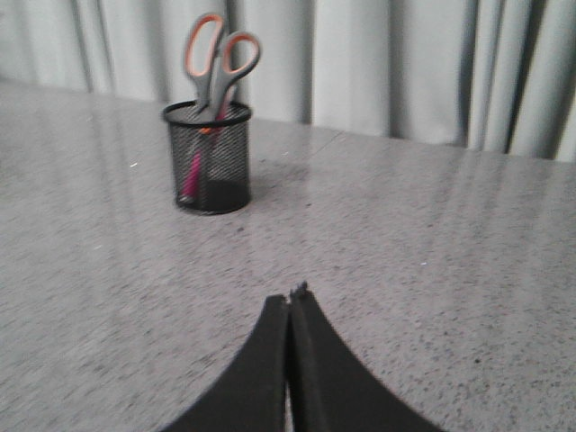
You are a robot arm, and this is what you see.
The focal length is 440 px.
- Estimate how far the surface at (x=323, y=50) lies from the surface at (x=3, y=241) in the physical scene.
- 49.6 cm
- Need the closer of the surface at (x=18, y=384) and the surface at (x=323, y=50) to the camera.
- The surface at (x=18, y=384)
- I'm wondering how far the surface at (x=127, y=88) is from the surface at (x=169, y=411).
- 75.8 cm
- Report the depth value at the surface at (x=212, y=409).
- 6.6 cm
